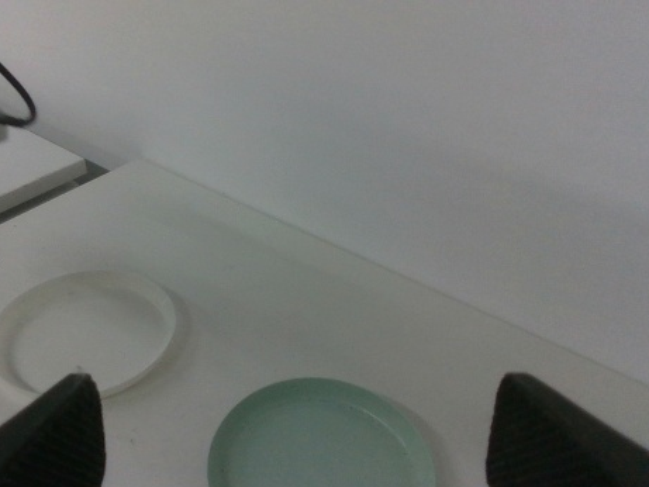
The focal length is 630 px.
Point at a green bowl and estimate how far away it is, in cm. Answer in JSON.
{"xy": [323, 458], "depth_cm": 55.1}
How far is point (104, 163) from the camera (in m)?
1.061
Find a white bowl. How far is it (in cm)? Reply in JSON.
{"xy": [82, 334], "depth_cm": 66.4}
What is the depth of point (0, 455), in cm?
8.6
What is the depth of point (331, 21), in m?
0.666
